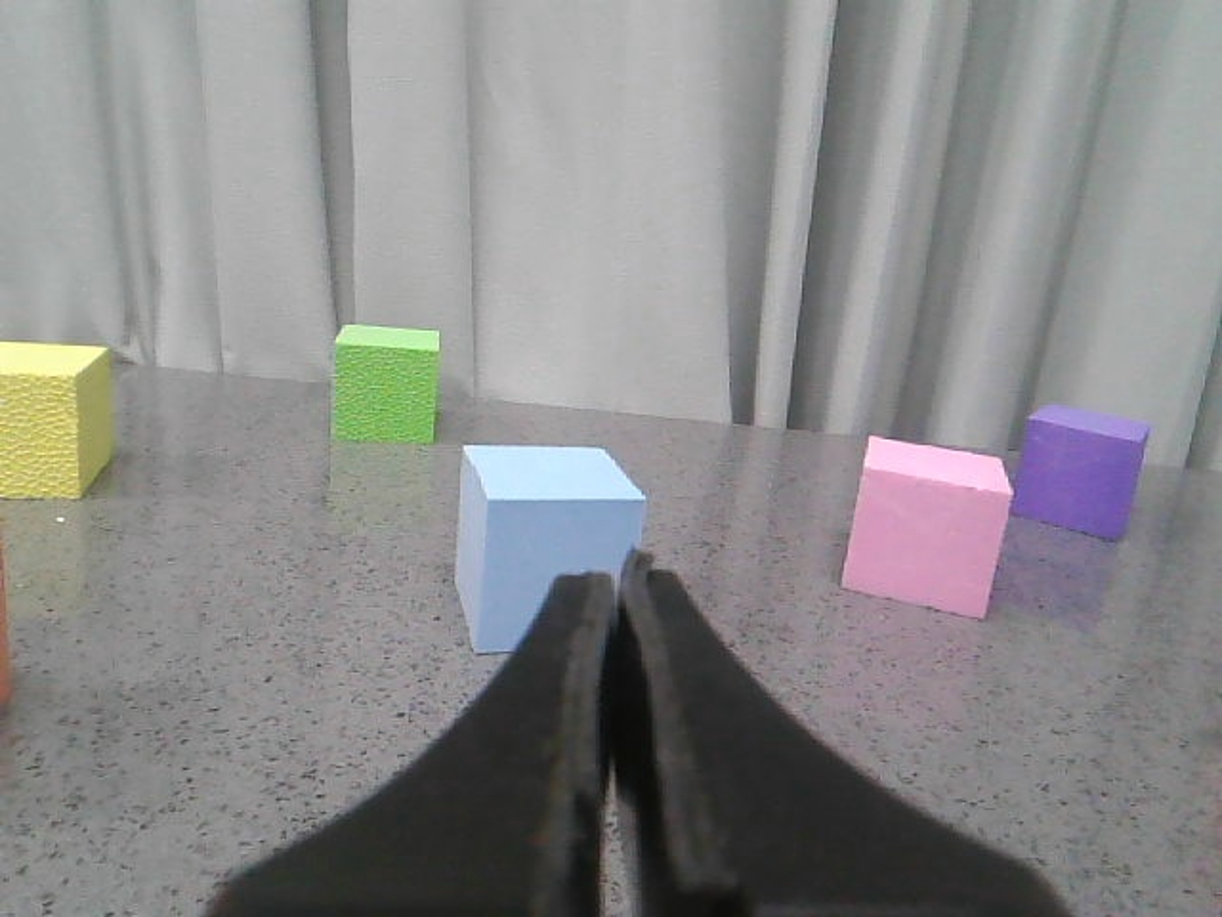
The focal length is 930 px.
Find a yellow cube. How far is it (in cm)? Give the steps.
Location: (58, 419)
Endpoints: (57, 346), (57, 495)
Apparent size = 495 - 346 = 149 px
Real size ~ 7.4 cm
Distance = focal length * real size / apparent size = 930 * 7.4 / 149 = 46.2 cm
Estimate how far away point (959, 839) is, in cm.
6.3
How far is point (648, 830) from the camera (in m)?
0.079
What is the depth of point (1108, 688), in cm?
36.8
